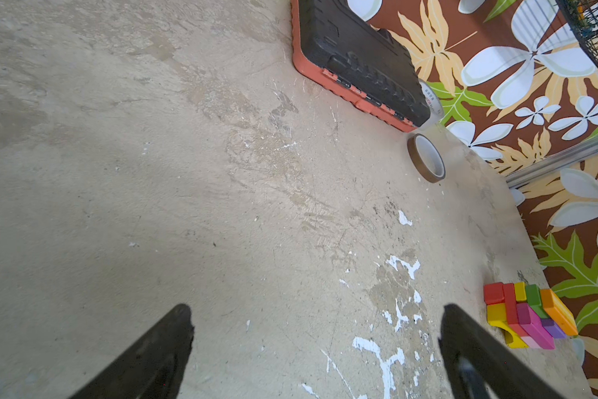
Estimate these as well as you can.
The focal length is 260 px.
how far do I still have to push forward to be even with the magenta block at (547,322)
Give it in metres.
0.171 metres
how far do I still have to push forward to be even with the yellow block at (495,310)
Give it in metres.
0.206 metres
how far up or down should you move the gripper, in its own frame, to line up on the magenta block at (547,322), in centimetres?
24.8 centimetres down
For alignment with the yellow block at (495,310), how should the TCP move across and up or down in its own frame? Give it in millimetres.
276 millimetres to the right; 271 millimetres down
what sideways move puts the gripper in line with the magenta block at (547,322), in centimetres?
32.0 centimetres to the right
